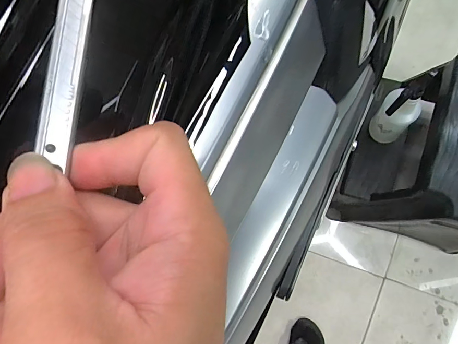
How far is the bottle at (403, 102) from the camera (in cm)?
75.3
